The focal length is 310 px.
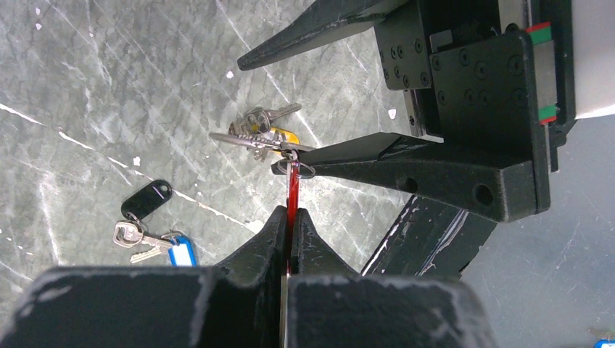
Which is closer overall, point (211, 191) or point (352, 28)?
point (352, 28)

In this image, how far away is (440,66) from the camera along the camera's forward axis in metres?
0.12

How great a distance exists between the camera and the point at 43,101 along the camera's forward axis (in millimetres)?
249

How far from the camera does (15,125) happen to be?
24.9 centimetres

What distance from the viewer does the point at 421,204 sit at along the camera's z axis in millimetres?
344

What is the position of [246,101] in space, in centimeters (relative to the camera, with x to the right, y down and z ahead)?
(-5.4, -6.7, 28.2)

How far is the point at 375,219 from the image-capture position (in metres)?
0.34

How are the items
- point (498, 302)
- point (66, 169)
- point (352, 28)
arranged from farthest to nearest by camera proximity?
1. point (498, 302)
2. point (66, 169)
3. point (352, 28)

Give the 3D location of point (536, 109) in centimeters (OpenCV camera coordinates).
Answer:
(7.0, -2.0, 9.4)

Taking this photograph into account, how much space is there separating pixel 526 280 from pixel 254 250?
447 mm

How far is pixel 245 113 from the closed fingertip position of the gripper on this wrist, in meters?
0.16

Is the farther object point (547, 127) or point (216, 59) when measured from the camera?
point (216, 59)

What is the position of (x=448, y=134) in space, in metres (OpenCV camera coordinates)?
(0.061, -0.018, 0.134)

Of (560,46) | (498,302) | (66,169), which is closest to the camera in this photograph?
(560,46)

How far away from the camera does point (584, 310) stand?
442 millimetres

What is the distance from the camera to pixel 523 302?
1.353 ft

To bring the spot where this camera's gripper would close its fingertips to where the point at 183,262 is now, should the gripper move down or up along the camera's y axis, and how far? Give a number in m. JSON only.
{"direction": "down", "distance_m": 0.065}

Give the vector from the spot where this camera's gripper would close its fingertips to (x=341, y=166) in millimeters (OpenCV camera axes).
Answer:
(23, -22, 3)

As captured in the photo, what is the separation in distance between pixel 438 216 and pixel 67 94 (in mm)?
374

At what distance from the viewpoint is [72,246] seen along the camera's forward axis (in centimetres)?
28.0

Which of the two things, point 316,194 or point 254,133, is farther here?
point 316,194

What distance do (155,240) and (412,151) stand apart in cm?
25.2

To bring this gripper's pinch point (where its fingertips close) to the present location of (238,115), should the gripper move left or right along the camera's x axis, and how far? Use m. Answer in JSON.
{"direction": "left", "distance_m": 0.055}

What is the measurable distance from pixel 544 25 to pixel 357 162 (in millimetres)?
82

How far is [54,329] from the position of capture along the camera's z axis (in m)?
0.03

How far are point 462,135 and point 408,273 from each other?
0.28 metres

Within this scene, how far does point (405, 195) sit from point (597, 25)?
26.1cm
